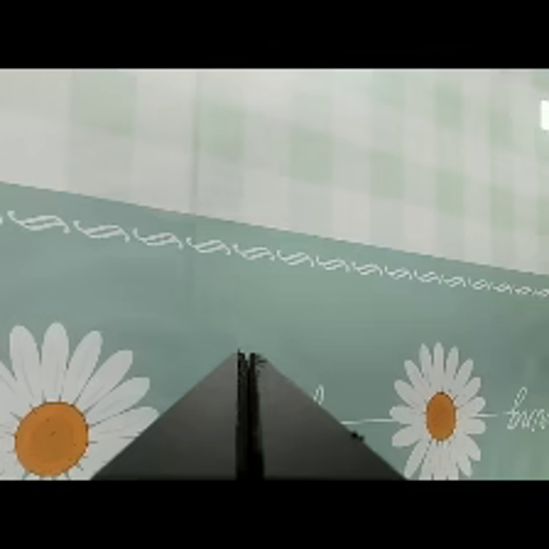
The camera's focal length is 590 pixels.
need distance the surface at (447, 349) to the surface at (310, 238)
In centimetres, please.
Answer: ~16.7 cm
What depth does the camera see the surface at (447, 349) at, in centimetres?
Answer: The depth is 49.3 cm.
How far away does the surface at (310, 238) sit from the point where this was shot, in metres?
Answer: About 0.418 m from the camera.
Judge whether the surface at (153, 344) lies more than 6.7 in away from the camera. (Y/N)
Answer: Y.
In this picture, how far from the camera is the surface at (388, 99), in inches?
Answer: The camera is 18.7 in from the surface at (388, 99).
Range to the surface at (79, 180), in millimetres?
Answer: It's roughly 326 mm from the lens.
